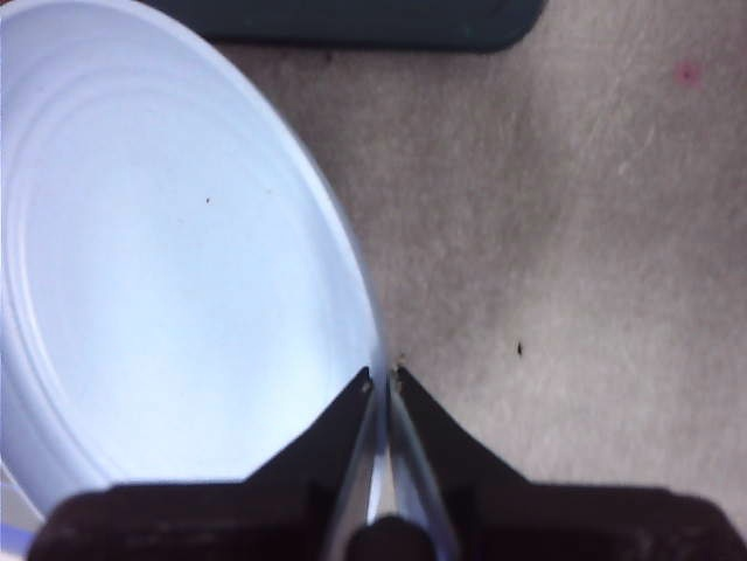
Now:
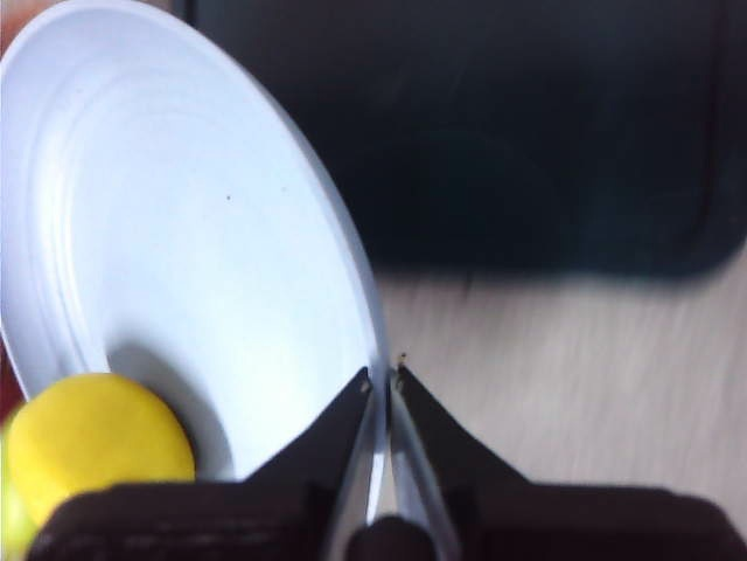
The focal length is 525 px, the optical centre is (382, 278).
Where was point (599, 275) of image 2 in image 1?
[437, 47]
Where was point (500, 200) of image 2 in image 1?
out of view
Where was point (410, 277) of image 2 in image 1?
[281, 54]
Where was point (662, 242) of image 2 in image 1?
[485, 20]
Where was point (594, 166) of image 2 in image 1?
out of view
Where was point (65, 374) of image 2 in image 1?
out of view
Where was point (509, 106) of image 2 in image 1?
out of view
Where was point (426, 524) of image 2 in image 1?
on the gripper
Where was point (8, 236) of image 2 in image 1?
out of view
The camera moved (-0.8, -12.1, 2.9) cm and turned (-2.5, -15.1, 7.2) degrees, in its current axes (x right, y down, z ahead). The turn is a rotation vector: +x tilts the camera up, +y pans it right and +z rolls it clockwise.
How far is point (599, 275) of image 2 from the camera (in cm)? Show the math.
Match in image 1: (437, 47)
Lens distortion: small
Corrected for the turn = (437, 47) rotated by (2.5, 15.1, -7.2) degrees = (552, -10)
Disparity in y = -10 - 275 = -285 px
Pixels from centre = -10 - 278 = -288 px
Depth = (focal length · move down - pixels from centre · move ahead) / disparity = (525 · (-12.1) - (-288) · 2.9) / (-285) = (-6352.5 - (-835.2)) / (-285) = -5517.3 / (-285) = 19.4 cm
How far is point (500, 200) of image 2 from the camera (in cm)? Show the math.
Match in image 1: out of view, so can't triangulate
Estimated depth ≈ 21.0 cm
